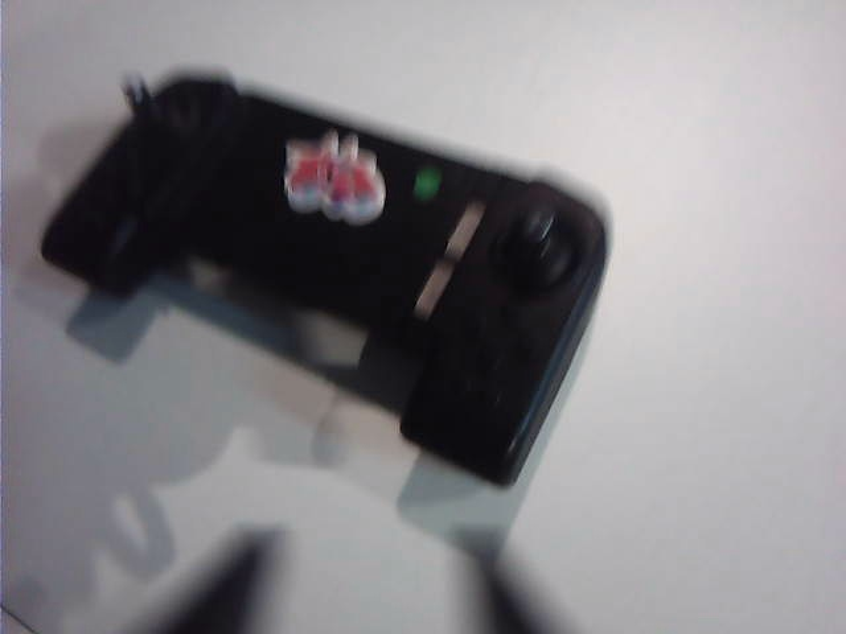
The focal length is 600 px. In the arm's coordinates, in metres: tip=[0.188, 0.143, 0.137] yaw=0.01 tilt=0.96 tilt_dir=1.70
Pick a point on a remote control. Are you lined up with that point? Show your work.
Remote control: pixel (332, 264)
Spot straight below the gripper: (467, 561)
Gap right in the image ≈ -0.046 m
Gap up in the image ≈ 0.099 m
Image right, in the arm's axes = (cos(yaw), sin(yaw)) = (cos(0.01), sin(0.01)) = (1.000, 0.010)
Image up, in the arm's axes = (-sin(yaw), cos(yaw)) = (-0.010, 1.000)
Move = gap right × image right + gap up × image up = -0.046 × (1.000, 0.010) + 0.099 × (-0.010, 1.000) = (-0.047, 0.099) m
Goal = tip + move = (0.188, 0.143) + (-0.047, 0.099) = (0.141, 0.242) m
Length of the move = √((-0.047)² + 0.099²) = 0.110 m
Lined up (within 0.02 m)? 0.110 ≥ 0.02, so no
